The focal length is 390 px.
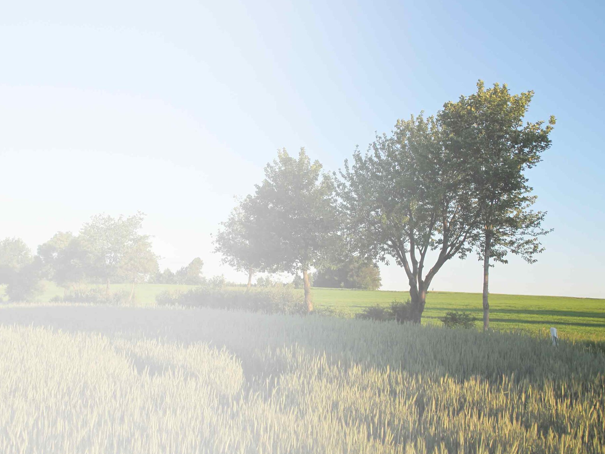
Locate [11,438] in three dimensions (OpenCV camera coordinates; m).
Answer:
(-3.03, 2.20, 4.03)

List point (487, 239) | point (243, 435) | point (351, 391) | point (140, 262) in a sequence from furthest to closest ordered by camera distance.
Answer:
point (140, 262) → point (487, 239) → point (351, 391) → point (243, 435)

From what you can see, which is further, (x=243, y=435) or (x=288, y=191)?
(x=288, y=191)

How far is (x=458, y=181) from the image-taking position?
21.3 m

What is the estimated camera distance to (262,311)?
23.6 m

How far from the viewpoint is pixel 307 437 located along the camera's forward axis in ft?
14.0

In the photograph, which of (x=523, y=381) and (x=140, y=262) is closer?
(x=523, y=381)

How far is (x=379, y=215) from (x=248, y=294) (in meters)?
13.8

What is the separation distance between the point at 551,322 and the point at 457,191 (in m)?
16.1

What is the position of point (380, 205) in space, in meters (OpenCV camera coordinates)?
(4.67, -1.26, 23.10)

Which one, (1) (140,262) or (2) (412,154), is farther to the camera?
(1) (140,262)

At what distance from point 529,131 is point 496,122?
66.8 inches

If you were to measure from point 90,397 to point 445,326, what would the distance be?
14950mm

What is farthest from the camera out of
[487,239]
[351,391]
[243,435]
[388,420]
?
[487,239]

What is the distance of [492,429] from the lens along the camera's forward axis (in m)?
4.88

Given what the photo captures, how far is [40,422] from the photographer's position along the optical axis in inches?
175

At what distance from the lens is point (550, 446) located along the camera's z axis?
4357mm

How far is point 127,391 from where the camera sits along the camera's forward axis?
18.9 feet

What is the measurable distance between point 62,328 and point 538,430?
49.2ft

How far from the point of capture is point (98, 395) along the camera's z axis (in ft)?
18.2

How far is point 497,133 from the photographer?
20421 millimetres

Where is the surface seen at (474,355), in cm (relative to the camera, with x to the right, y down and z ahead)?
(435, 324, 965)

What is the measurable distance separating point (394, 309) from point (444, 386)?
17.2 metres
